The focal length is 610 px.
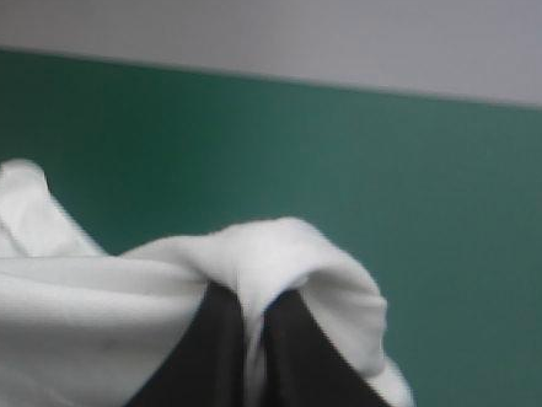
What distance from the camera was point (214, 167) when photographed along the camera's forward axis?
63.3cm

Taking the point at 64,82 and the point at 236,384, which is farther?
the point at 64,82

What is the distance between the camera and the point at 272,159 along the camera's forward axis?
25.16 inches

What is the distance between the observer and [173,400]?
79mm

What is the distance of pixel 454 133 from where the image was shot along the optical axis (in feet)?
2.166

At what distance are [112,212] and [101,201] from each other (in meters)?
0.019

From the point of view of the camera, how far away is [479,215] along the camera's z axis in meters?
0.601

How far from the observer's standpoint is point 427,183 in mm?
622

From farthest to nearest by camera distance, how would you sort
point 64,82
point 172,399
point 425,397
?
point 64,82, point 425,397, point 172,399

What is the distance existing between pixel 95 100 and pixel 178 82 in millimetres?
99

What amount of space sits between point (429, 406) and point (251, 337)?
1.420 ft

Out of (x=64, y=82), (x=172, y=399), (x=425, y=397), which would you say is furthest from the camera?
(x=64, y=82)

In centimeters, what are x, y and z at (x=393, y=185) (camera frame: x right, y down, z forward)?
(12.4, -1.9, 62.1)

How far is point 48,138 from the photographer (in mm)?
655

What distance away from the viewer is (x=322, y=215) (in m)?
0.600

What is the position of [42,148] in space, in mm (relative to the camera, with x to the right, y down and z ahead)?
(-248, -60, 647)

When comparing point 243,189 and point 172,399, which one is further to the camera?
point 243,189

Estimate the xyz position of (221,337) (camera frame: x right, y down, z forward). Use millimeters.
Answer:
(-8, 21, 95)

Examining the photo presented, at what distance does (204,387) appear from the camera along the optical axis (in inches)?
3.21

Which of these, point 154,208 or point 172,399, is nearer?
point 172,399

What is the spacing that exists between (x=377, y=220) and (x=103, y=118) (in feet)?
1.057

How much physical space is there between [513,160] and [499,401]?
9.93 inches
